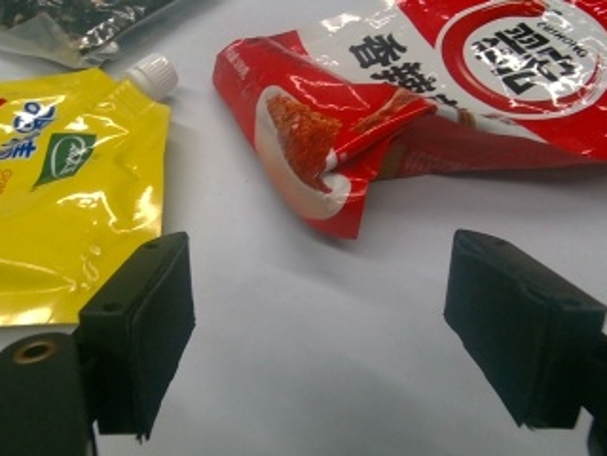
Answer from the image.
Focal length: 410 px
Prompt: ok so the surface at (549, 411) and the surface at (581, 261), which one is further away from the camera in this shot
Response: the surface at (581, 261)

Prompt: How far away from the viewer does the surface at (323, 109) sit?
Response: 15.1 centimetres

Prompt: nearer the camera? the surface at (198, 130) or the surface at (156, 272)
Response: the surface at (156, 272)

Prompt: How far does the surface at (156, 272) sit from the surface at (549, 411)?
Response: 7.2 centimetres

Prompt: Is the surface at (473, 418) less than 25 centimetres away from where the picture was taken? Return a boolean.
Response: true

